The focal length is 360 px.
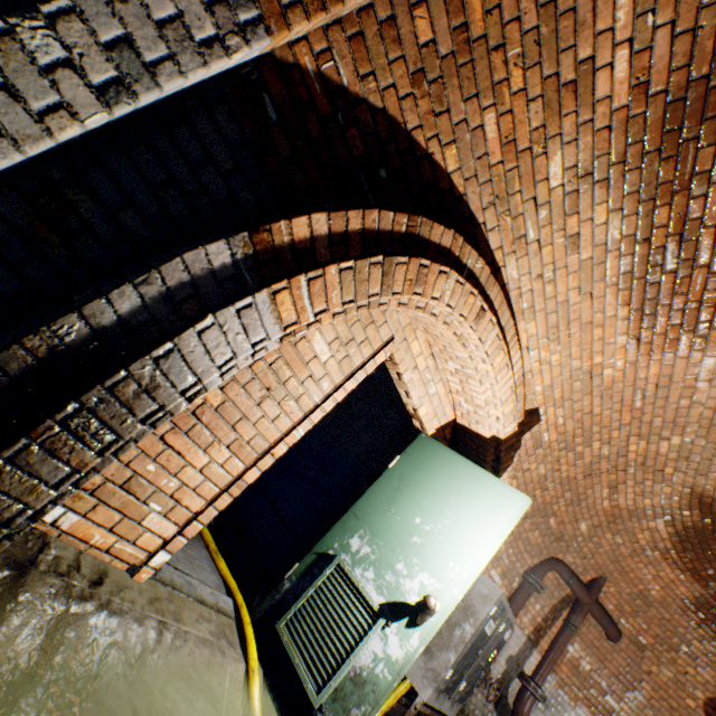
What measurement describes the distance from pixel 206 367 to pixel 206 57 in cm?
109

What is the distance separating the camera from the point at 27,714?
126cm

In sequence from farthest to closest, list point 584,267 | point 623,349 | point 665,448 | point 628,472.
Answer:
point 628,472 > point 665,448 > point 623,349 > point 584,267

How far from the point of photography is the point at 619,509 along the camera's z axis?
16.2ft

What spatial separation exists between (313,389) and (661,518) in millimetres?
5378

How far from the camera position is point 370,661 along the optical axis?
7.35 ft

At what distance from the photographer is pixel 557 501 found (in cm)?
483

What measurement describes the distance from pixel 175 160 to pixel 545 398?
3.60m

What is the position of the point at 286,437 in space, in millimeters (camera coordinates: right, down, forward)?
(-467, 526, 2355)

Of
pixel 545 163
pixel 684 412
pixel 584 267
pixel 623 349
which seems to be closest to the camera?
pixel 545 163

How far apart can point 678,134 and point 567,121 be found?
2.22 feet

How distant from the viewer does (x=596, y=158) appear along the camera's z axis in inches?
89.6

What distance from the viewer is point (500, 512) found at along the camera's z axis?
2.58 m

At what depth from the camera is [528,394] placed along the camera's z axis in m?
3.50

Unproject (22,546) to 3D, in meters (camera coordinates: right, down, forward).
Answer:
(-1.43, 0.80, 1.53)

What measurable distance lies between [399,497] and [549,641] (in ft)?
16.4

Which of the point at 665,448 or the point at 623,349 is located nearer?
the point at 623,349

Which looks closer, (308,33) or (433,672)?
(308,33)

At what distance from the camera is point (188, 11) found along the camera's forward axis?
1.17 m

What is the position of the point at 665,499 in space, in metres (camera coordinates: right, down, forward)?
(3.93, 1.81, 4.59)

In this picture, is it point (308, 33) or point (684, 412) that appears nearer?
point (308, 33)

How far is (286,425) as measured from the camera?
236 cm

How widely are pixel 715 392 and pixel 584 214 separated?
2.30m
